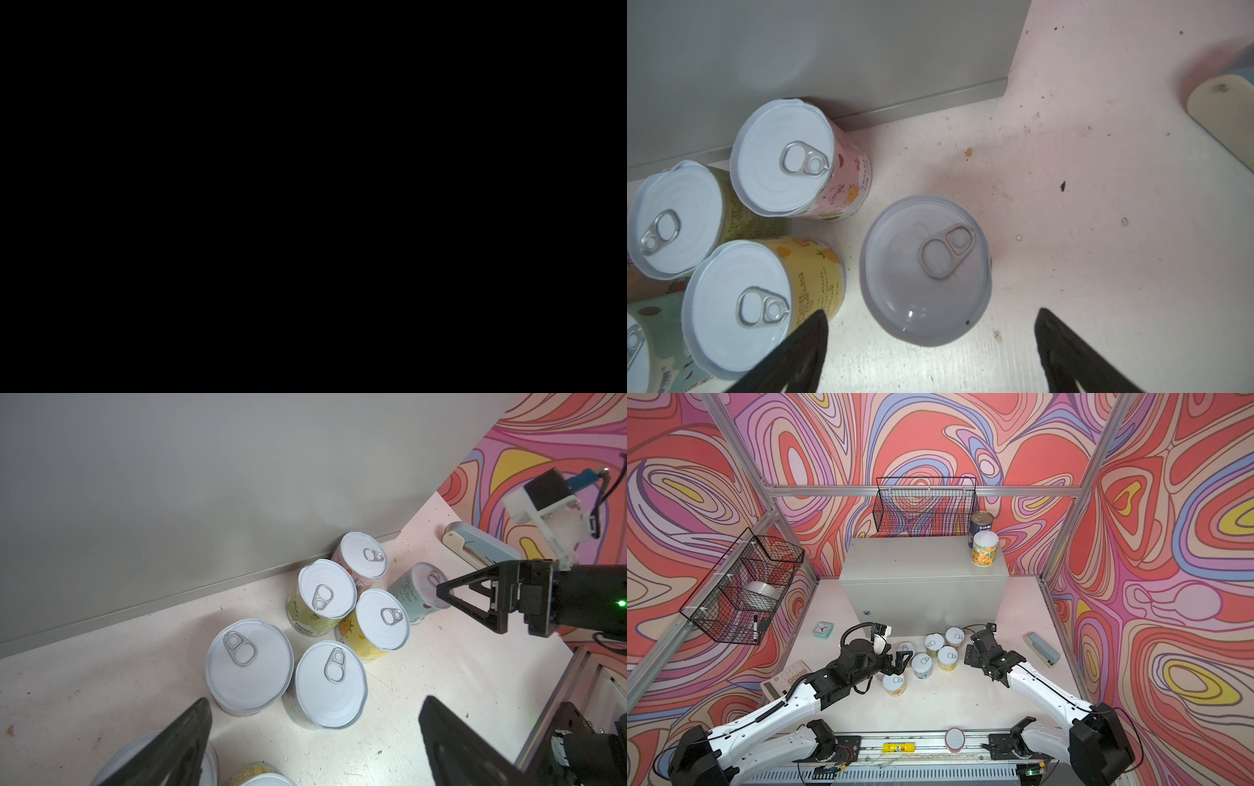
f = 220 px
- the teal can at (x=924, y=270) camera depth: 12.0 cm
